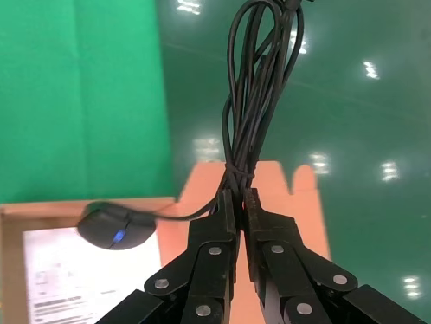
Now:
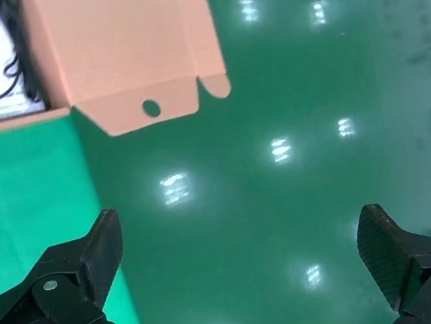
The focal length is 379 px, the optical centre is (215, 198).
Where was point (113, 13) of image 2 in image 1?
[254, 310]
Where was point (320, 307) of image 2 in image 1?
out of view
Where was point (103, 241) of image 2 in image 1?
on the gripper
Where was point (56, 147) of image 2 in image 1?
out of view
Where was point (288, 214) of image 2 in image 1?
out of view
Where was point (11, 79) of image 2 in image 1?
out of view
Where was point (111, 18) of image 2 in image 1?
[251, 315]
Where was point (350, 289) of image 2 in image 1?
out of view
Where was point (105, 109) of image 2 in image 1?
out of view
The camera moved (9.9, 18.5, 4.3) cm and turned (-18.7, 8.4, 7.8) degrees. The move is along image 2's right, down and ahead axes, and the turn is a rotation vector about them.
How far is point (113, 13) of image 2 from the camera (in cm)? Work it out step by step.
Match in image 1: (254, 310)
Lens distortion: small
Without the rotation = (254, 310) rotated by (18.7, -8.4, -7.8) degrees = (203, 181)
Shift in y = 181 - 13 = 168 px
Pixels from centre = 181 - 198 = -17 px
Depth = (focal length × move down - pixels from centre × move ahead) / shift = (379 × 18.5 - (-17) × 4.3) / 168 = (7011.5 - (-73.1)) / 168 = 7084.6 / 168 = 42.2 cm
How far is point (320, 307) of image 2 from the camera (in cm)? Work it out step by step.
Match in image 1: out of view, so can't triangulate
Estimated depth ≈ 78.0 cm
